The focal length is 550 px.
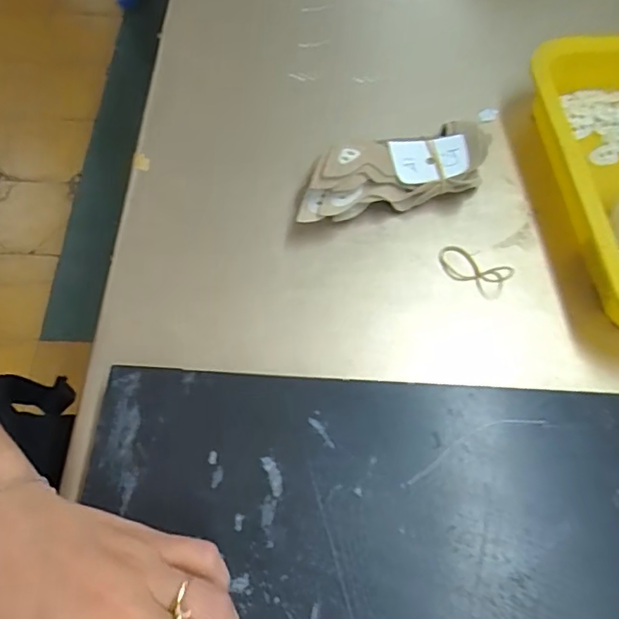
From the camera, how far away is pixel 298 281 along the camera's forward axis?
364 millimetres

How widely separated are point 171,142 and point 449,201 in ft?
0.725

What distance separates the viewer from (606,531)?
28.2 cm

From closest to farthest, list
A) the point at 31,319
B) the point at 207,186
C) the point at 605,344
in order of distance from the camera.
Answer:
the point at 605,344
the point at 207,186
the point at 31,319

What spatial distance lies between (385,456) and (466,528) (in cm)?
5.4

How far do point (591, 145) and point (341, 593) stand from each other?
14.70 inches

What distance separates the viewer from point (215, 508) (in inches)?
11.07

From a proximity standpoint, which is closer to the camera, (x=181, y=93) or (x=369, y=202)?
(x=369, y=202)

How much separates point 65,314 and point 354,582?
1015 millimetres

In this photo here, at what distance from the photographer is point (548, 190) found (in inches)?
15.73

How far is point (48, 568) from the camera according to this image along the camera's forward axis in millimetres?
216

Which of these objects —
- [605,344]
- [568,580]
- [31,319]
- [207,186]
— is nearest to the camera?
[568,580]

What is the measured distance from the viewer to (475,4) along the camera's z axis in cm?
50.3

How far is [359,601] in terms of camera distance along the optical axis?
0.870ft

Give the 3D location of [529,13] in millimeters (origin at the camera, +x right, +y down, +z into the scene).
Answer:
(201, -270, 501)

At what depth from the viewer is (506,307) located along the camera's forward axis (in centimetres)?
36.5

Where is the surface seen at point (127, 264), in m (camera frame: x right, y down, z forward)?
(-0.125, -0.031, 0.377)

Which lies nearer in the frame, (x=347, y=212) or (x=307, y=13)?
(x=347, y=212)

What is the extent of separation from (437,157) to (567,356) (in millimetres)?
160

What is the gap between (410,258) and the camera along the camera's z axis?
0.378 meters

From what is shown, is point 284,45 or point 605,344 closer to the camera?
point 605,344

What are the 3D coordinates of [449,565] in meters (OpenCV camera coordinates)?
(0.070, 0.128, 0.274)

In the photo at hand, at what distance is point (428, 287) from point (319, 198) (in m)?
0.094
